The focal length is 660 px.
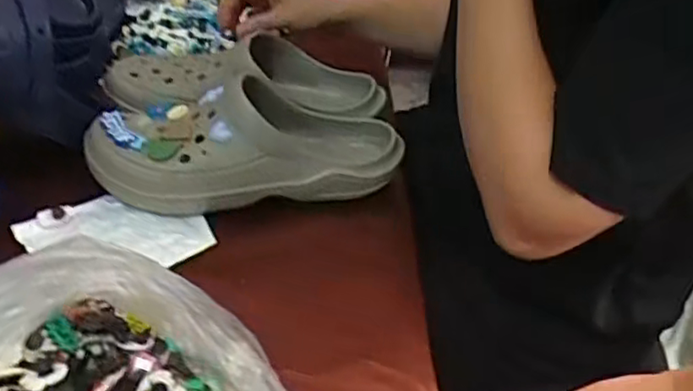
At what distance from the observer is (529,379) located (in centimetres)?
68.7

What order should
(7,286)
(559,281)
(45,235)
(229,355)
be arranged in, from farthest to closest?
(559,281) → (45,235) → (229,355) → (7,286)

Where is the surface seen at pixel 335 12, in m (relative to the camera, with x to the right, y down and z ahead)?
(-0.013, -0.231, 0.830)

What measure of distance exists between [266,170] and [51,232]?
0.199 metres

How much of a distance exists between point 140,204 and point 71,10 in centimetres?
30.6

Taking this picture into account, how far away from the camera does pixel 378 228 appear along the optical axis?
645 millimetres

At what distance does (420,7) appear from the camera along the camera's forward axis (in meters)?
0.883

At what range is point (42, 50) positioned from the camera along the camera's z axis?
57.9 centimetres

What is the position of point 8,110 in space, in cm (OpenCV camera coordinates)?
(-30.2, -7.6, 58.7)

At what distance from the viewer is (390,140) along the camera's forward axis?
658mm

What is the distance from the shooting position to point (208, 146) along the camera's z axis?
1.932 ft

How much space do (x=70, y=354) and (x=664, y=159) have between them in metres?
0.438

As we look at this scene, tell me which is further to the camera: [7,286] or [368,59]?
[368,59]

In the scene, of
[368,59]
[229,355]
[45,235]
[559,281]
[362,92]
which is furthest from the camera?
[368,59]

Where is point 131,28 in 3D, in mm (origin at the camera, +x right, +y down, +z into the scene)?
(-293, -227, 897)

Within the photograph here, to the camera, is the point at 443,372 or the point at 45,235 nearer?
the point at 45,235

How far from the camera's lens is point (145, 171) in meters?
0.590

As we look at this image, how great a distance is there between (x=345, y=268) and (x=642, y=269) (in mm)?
309

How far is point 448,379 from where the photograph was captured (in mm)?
695

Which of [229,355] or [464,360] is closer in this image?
[229,355]

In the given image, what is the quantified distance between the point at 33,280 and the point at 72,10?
18.76 inches

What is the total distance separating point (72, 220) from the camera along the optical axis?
1.967 ft

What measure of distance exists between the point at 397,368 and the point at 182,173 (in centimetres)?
25.5
